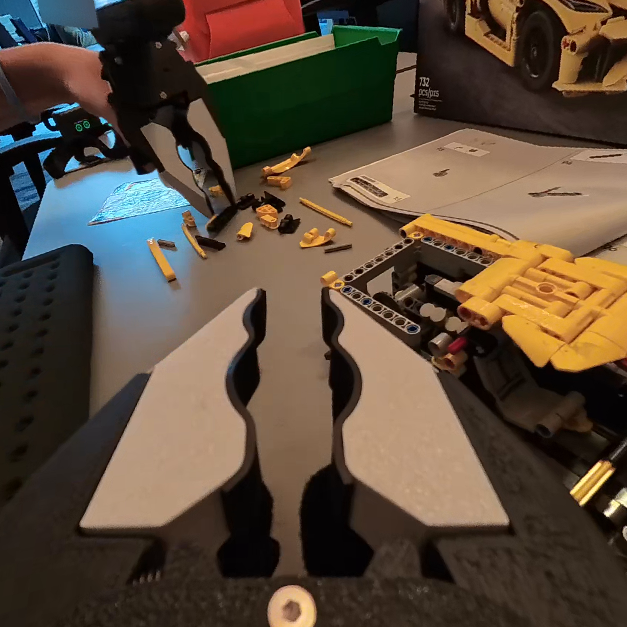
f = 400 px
Find the distance between the surface at (67, 77) and the camera. Give it in m. Number only.
0.380
Compare the depth of the black perforated panel at (1, 348) and the surface at (445, 470); which is closer to the camera?
surface at (445, 470)
Please report the distance between the lens and the green bin at (303, 99). Give it in m. Number only.
0.517
Distance between the surface at (189, 5) and the green bin at (303, 99) please
Give it in m. Number only.
0.586
Which is at less depth: the surface at (250, 347) or the surface at (501, 267)?
surface at (250, 347)
